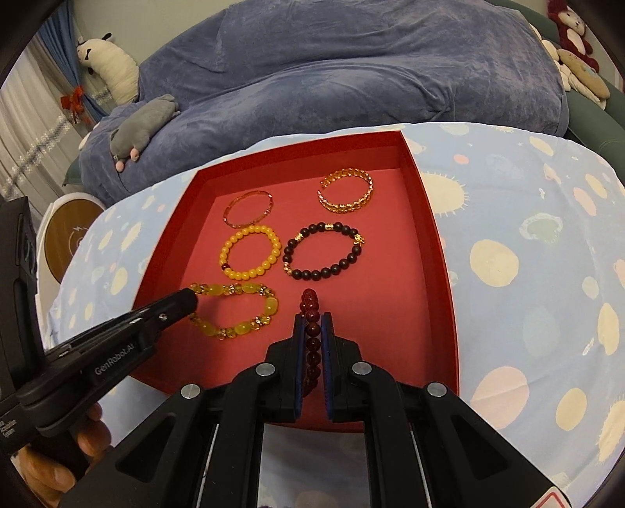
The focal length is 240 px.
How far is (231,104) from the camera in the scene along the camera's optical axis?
28.91 inches

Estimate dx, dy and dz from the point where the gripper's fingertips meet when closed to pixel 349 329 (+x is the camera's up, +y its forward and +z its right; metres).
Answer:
(-0.010, 0.036, 0.024)

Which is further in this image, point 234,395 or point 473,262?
point 473,262

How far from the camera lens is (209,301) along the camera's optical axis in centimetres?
20.9

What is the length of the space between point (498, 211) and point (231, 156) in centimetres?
37.7

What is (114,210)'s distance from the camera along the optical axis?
44.2 cm

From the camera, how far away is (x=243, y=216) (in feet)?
0.852

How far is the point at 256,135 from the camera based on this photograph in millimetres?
692

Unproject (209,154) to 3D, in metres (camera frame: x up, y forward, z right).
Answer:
(0.386, 0.743, -0.368)

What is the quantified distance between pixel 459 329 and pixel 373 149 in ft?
0.611

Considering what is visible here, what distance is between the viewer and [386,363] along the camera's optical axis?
14.5cm

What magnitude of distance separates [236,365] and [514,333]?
0.212m

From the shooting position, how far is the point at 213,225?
0.877ft

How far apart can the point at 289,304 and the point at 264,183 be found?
160mm

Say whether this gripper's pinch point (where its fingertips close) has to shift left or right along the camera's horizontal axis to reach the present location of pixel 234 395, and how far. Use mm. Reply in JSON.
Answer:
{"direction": "left", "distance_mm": 24}

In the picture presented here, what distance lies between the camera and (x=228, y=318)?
0.195 m

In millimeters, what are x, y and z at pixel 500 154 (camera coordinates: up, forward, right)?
(140, 219, 240)

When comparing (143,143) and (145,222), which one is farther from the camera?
(143,143)

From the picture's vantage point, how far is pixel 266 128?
2.212 ft

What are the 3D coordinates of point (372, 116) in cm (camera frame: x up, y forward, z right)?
(44.4, 62.2, 17.9)

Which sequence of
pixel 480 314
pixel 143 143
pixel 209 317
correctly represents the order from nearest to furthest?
pixel 480 314 → pixel 209 317 → pixel 143 143

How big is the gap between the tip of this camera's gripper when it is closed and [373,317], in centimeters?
5.4

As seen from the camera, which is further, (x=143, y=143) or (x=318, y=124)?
(x=143, y=143)

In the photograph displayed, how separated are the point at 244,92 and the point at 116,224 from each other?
0.742m

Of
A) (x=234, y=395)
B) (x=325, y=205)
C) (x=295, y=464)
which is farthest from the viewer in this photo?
(x=325, y=205)

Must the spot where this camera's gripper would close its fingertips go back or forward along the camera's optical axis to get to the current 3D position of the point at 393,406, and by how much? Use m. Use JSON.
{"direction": "back", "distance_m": 0.073}

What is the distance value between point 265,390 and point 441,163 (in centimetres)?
27.6
